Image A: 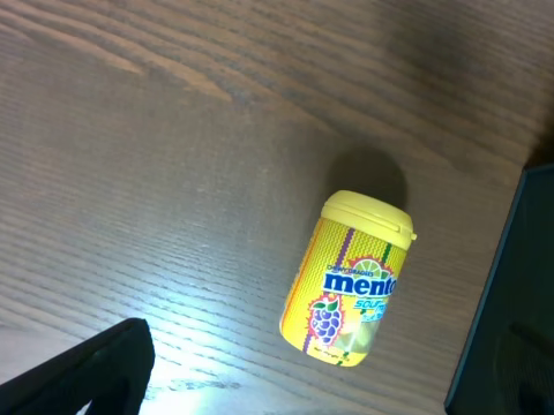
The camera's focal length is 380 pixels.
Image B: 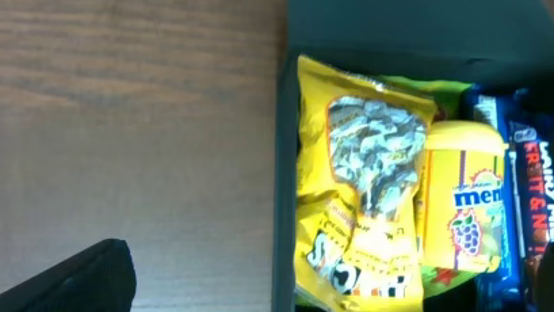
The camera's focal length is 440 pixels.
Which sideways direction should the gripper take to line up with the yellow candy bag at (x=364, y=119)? right
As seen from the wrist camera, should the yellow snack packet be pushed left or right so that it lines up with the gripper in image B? left
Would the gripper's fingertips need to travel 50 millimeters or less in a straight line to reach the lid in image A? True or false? False.
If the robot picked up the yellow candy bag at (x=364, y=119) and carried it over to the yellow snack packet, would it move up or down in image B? down
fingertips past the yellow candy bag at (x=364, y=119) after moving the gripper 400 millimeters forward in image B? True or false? True.
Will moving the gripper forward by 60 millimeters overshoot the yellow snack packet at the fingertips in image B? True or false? False.
